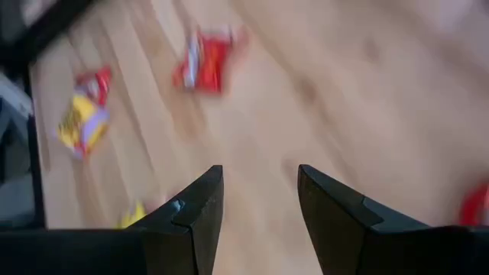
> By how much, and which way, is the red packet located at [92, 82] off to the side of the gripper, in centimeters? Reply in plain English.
The left-right offset of the red packet located at [92, 82] with respect to the end effector is 23.2 cm left.
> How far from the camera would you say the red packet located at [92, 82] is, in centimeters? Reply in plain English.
The red packet located at [92, 82] is at a depth of 36.4 cm.
